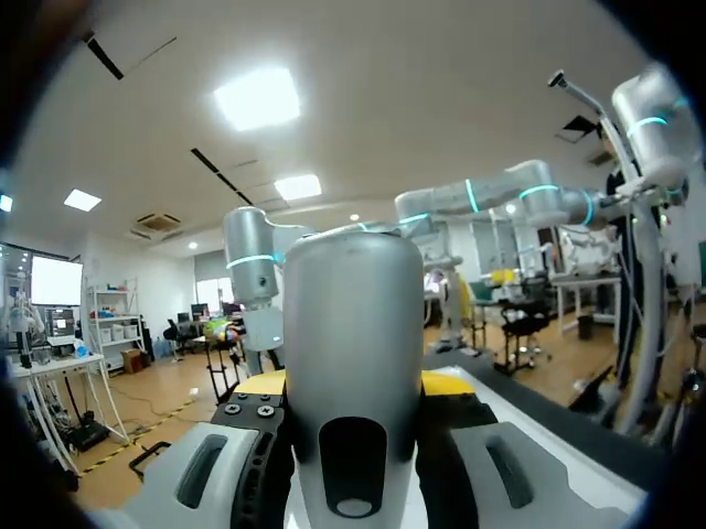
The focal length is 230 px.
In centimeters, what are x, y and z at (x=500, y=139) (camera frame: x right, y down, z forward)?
(180.2, -169.8, 221.6)

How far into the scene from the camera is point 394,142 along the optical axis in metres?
2.39

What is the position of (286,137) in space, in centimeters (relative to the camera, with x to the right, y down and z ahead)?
(-73.6, -138.1, 201.3)

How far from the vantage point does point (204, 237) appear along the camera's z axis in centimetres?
402.6

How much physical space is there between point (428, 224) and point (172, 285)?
5.78 m

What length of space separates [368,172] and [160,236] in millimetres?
4287

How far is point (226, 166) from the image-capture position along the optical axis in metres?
2.22

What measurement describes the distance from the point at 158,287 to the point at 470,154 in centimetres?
639.5

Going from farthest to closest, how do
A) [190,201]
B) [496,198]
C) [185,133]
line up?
[190,201]
[185,133]
[496,198]

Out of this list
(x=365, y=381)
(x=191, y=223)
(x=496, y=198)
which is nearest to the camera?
(x=365, y=381)

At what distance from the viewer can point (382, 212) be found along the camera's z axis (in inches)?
181.38

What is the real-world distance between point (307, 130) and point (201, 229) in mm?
3120

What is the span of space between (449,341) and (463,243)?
3.63m

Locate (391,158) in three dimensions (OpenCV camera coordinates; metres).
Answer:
(0.419, -1.481, 2.749)

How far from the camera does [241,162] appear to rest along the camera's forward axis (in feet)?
7.33

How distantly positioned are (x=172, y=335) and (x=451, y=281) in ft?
15.93

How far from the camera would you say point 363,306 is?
0.07m

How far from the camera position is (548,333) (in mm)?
2501

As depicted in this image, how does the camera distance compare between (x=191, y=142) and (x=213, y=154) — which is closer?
(x=191, y=142)

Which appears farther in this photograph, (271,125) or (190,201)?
(190,201)

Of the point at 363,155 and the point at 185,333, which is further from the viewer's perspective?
the point at 185,333

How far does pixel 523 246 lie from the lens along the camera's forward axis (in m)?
4.50

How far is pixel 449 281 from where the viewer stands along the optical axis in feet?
6.96
